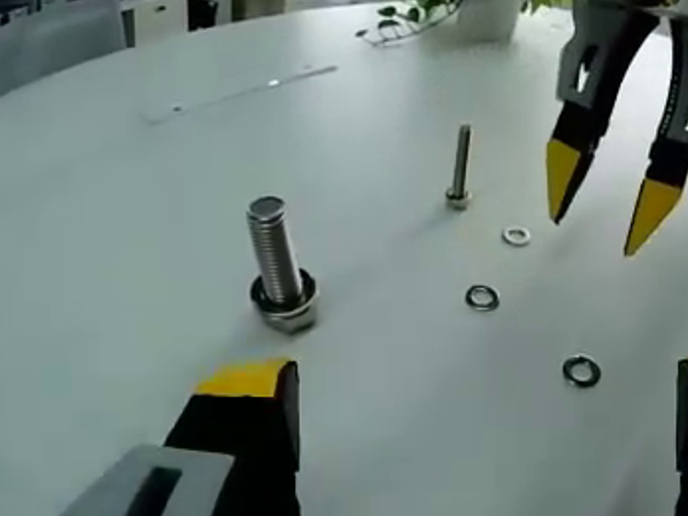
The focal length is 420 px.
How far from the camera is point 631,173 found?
323 mm

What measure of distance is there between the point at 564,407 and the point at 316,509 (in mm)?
119

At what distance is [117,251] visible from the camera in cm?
27.8

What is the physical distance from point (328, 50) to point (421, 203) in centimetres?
52.8

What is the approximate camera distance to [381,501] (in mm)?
149

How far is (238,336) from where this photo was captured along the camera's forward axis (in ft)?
0.720

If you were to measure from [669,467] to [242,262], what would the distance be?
0.259 meters

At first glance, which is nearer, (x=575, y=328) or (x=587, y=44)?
(x=587, y=44)

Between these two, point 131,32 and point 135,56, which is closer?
point 135,56

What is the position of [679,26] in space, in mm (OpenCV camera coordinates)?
(148, -104, 123)

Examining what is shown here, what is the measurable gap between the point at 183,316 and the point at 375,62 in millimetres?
539

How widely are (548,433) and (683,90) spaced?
17.3 centimetres

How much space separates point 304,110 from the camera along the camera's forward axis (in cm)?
46.2

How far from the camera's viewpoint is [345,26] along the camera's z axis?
2.984 feet

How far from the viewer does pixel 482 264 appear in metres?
0.248

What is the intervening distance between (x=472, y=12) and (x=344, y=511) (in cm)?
86.4

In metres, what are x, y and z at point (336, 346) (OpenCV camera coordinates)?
(-0.006, 0.045, 0.212)

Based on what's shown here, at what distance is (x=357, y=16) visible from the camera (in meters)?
1.039

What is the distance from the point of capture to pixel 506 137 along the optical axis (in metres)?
0.388

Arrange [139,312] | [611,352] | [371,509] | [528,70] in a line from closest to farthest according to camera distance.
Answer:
[371,509] → [611,352] → [139,312] → [528,70]

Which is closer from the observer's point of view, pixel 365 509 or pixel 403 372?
pixel 365 509

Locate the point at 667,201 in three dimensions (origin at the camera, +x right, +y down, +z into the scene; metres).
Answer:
(0.155, -0.023, 0.157)

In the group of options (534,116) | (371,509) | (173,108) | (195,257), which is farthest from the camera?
(173,108)
